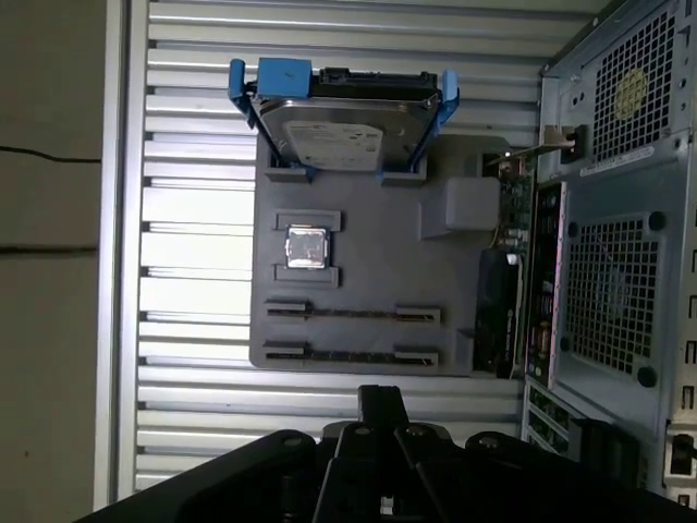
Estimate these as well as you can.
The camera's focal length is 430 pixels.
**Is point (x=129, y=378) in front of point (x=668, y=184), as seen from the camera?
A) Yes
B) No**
B

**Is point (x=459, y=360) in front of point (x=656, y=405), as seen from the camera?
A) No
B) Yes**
A

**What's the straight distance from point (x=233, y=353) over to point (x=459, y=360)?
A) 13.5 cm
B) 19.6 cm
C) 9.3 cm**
B

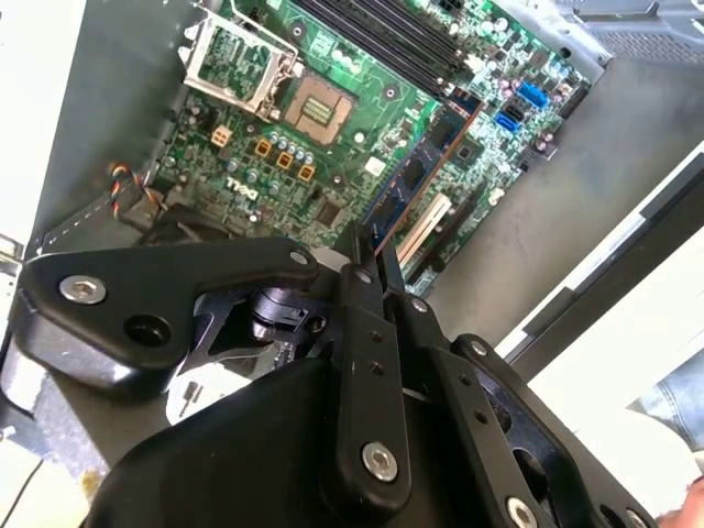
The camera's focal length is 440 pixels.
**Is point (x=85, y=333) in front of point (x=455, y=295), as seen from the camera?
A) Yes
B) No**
A

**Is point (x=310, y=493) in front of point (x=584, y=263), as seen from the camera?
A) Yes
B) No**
A

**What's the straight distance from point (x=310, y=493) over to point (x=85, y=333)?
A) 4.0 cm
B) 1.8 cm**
A

